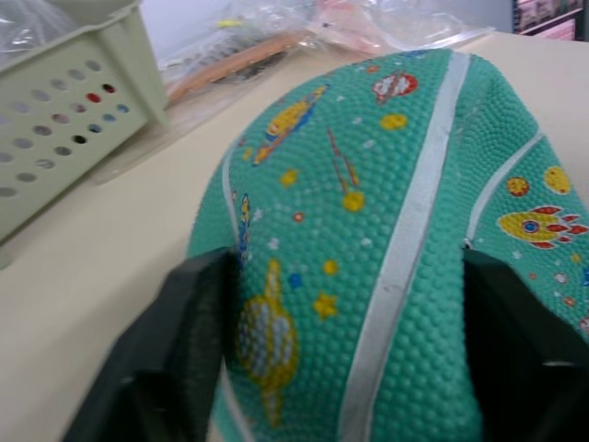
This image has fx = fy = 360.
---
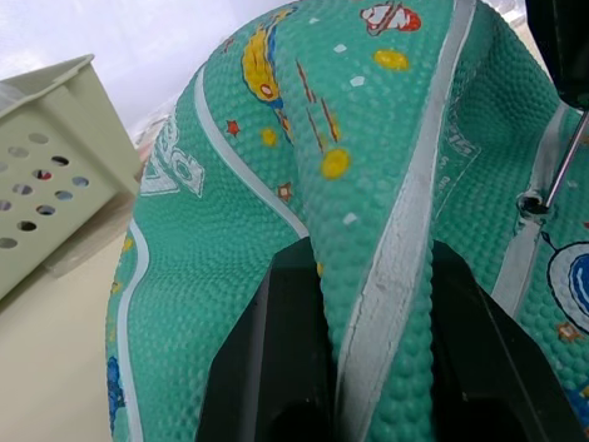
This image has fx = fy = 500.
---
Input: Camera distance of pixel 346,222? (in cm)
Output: 6.9 cm
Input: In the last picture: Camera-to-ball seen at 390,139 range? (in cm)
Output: 7.5 cm
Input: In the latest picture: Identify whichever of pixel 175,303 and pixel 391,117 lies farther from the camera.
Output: pixel 175,303
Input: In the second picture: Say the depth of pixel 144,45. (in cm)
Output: 71.3 cm
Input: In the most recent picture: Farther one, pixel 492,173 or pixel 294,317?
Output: pixel 492,173
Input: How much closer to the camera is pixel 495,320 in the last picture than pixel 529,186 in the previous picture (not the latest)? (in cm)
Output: 5.0 cm
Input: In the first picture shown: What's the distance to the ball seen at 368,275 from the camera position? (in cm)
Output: 6.4 cm
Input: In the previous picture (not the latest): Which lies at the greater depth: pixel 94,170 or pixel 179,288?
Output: pixel 94,170
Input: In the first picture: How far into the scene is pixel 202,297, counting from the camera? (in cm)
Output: 6.8 cm
